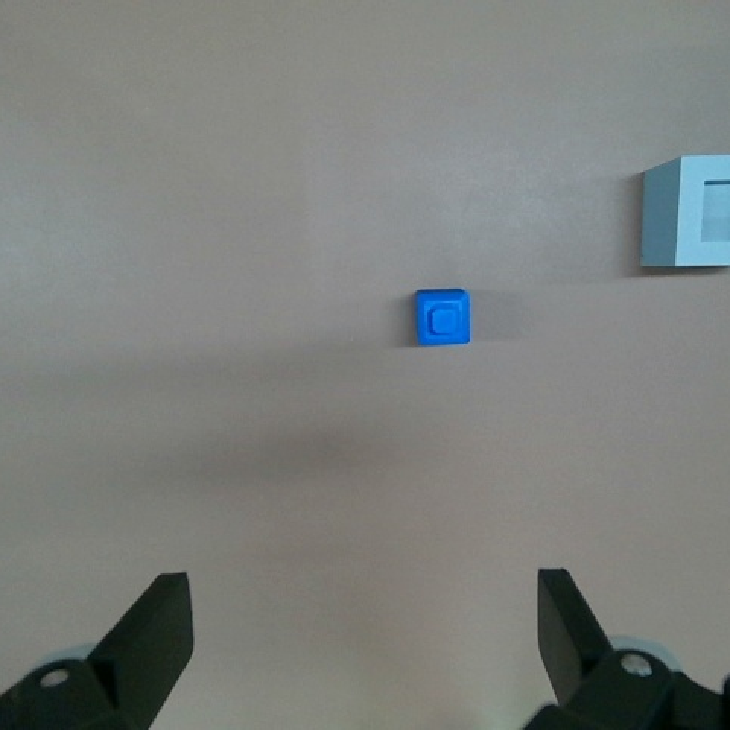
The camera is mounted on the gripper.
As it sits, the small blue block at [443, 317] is 66 millimetres tall.
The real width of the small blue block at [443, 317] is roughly 46 millimetres.
